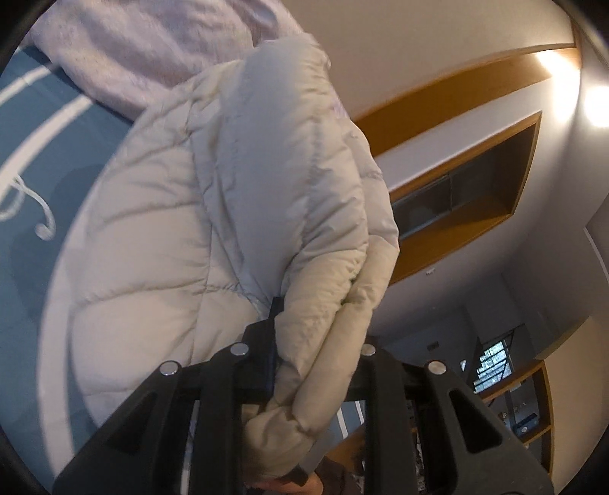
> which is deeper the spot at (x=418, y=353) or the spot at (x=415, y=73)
the spot at (x=418, y=353)
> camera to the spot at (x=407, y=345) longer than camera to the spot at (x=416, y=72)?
yes
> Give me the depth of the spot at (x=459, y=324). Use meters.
3.02 m
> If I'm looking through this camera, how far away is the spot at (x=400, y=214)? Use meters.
1.47 m
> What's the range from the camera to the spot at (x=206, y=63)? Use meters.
0.28 m
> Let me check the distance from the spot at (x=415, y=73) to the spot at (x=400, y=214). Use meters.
1.07 m
